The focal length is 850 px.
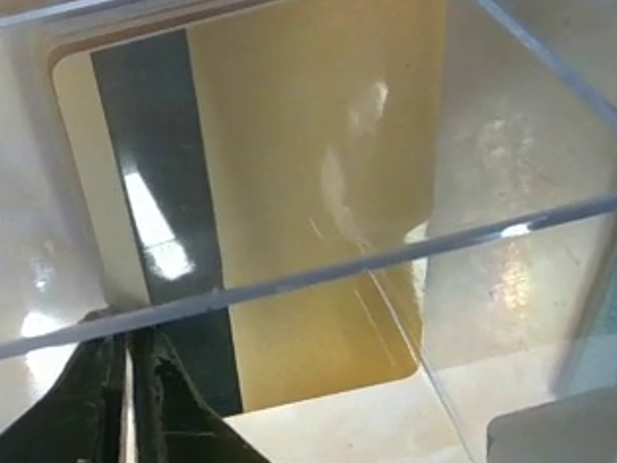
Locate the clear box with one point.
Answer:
(462, 251)

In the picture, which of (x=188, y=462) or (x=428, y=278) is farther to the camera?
(x=428, y=278)

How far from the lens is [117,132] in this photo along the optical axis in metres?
0.12

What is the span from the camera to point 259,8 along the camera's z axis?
0.12 meters

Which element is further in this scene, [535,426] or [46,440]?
[535,426]

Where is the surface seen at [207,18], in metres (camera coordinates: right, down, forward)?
(-0.014, -0.029, 0.117)

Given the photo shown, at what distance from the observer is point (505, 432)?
156mm

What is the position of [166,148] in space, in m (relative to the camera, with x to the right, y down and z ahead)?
(-0.021, -0.012, 0.126)

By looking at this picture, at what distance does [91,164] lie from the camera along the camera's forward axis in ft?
0.41

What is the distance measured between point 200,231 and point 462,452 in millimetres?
111

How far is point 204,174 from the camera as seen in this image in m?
0.13

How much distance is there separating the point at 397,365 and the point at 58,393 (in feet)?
0.28

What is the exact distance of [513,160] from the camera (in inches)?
6.11

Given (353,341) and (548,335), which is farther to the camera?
(548,335)

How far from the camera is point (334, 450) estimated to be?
20.3 cm

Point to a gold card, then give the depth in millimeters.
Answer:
(304,144), 133 millimeters

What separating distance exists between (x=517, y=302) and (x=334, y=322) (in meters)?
0.04

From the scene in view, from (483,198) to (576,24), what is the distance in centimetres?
3.2

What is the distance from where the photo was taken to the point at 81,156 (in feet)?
0.41
